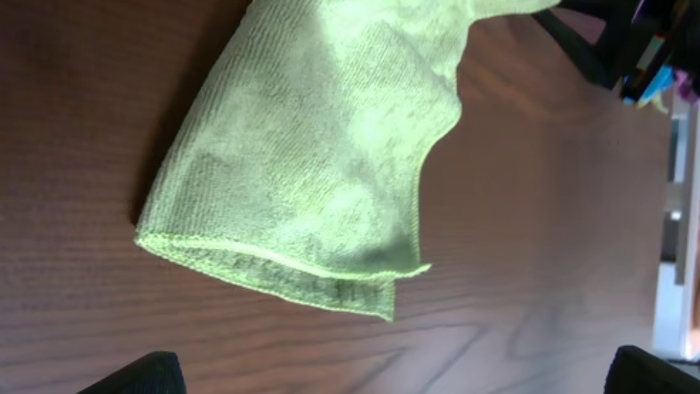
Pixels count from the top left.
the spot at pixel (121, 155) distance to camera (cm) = 18.0
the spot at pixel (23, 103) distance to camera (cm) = 15.9
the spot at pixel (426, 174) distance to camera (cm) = 30.7
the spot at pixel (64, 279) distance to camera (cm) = 16.9
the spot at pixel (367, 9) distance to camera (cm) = 21.8
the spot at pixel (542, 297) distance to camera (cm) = 44.9
